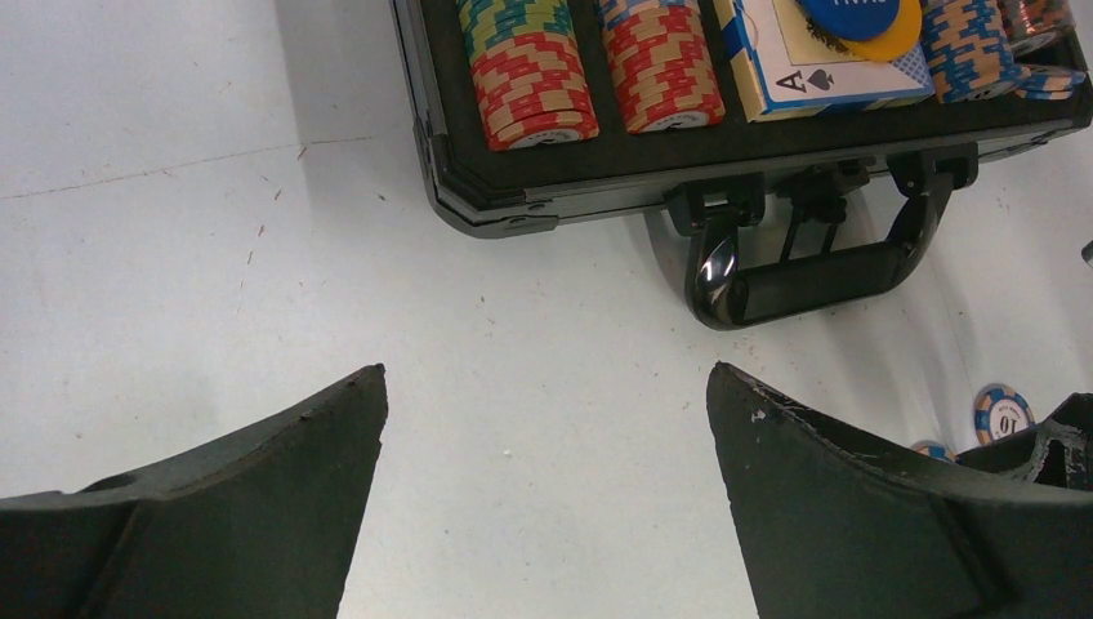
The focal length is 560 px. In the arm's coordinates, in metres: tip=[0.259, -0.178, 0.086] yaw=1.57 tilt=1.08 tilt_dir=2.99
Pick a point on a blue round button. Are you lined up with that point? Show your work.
Blue round button: pixel (855, 29)
Spot straight below the gripper: (492, 392)
Gap right in the picture ≈ 0.129 m
Gap up in the picture ≈ 0.139 m
Picture right, in the arm's axes = (cos(yaw), sin(yaw)) = (cos(1.57), sin(1.57)) = (0.001, 1.000)
Picture up, in the arm's axes = (-sin(yaw), cos(yaw)) = (-1.000, 0.001)
Move = gap right · picture right + gap up · picture up = 0.129 · (0.001, 1.000) + 0.139 · (-1.000, 0.001) = (-0.139, 0.129) m
Goal = tip + move = (0.259, -0.178) + (-0.139, 0.129) = (0.120, -0.049) m
Distance to move = √((-0.139)² + 0.129²) = 0.190 m
Lined up (within 0.02 m)? 0.190 ≥ 0.02, so no
